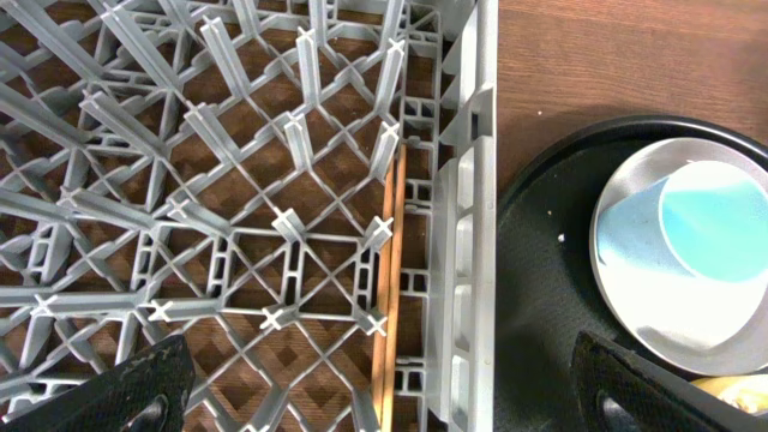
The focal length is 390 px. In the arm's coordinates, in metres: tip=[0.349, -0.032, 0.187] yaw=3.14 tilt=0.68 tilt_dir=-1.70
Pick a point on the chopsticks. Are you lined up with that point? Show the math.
Chopsticks: at (387, 301)
Where the gripper would land, going straight down: (356, 322)
Gap right in the picture ≈ 0.021 m
Gap up in the picture ≈ 0.014 m
Picture right, in the arm's axes = (cos(yaw), sin(yaw)) = (cos(3.14), sin(3.14)) = (-1.000, 0.002)
Picture up, in the arm's axes = (-sin(yaw), cos(yaw)) = (-0.002, -1.000)
Move = gap right · picture right + gap up · picture up = 0.021 · (-1.000, 0.002) + 0.014 · (-0.002, -1.000) = (-0.021, -0.014) m
New position = tip + move = (0.349, -0.032) + (-0.021, -0.014) = (0.328, -0.046) m
Length of the move = √((-0.021)² + (-0.014)²) = 0.025 m
Lined up (within 0.02 m)? 0.025 ≥ 0.02, so no
